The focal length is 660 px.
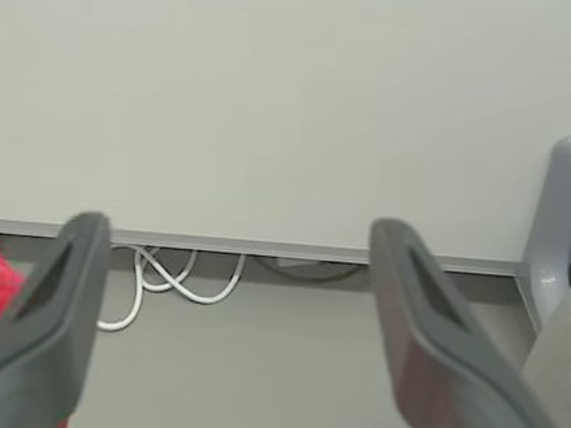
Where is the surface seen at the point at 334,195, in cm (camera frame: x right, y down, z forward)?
(5.3, -2.0, 72.0)

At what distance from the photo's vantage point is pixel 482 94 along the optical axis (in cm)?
63.8

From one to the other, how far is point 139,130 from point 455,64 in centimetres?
32.8

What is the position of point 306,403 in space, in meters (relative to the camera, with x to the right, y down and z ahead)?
(0.021, 0.194, 0.677)

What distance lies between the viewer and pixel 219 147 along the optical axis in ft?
2.285

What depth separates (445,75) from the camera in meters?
0.630

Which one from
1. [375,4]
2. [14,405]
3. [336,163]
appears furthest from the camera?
[336,163]

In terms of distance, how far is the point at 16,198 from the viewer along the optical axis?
76.3 centimetres

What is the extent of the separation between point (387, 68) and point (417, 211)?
0.170 meters

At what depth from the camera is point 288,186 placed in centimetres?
71.7

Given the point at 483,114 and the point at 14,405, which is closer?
the point at 14,405

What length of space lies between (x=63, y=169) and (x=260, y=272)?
0.905 feet

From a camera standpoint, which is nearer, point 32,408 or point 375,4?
point 32,408

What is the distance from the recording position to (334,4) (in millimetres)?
600

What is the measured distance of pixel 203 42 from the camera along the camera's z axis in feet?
2.069

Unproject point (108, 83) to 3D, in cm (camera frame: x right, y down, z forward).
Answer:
(-18.4, -13.6, 66.5)

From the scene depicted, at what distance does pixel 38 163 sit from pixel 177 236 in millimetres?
180

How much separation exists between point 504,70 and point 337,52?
15.7 centimetres

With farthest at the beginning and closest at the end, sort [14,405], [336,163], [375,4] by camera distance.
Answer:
[336,163], [375,4], [14,405]

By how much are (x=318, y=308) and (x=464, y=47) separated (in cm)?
34.6

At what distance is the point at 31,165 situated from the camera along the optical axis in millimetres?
734

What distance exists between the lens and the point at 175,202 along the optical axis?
2.441ft

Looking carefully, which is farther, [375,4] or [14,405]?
[375,4]
